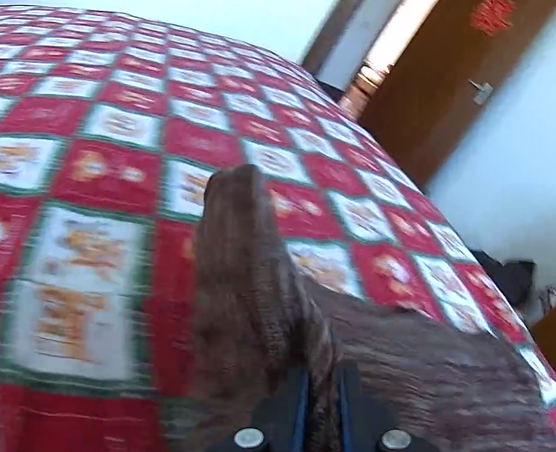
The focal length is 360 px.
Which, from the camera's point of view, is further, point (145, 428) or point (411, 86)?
point (411, 86)

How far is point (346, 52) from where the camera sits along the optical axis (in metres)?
3.821

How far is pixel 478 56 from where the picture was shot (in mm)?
1852

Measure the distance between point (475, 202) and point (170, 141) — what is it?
6.617 ft

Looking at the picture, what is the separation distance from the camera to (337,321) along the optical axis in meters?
0.241

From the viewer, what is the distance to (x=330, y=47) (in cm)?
372.8

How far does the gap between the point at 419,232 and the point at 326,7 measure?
2.056m

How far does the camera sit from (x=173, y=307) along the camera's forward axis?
0.683 feet

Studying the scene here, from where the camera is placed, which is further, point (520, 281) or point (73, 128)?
point (520, 281)

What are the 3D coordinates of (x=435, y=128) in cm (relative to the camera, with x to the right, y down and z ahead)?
(101.5, -68.5, 213.1)

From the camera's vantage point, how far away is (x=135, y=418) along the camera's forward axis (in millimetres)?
144

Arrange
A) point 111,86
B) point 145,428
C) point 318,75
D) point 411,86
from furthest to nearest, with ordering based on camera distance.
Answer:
point 318,75, point 411,86, point 111,86, point 145,428

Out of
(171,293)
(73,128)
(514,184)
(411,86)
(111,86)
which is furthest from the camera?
(411,86)

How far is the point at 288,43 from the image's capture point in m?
2.049

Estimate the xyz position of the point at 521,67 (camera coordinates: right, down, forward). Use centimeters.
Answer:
(143.6, -106.7, 166.1)

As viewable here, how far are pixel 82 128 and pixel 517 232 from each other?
202.4 cm

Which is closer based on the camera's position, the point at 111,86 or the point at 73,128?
the point at 73,128

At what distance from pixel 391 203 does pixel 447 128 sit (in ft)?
6.271

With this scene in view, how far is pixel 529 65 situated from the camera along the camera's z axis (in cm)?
160.7

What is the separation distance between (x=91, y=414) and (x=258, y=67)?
0.840 meters

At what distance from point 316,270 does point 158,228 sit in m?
0.136

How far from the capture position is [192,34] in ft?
3.141

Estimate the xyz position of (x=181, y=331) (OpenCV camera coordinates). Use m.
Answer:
(-0.058, 0.060, 0.197)
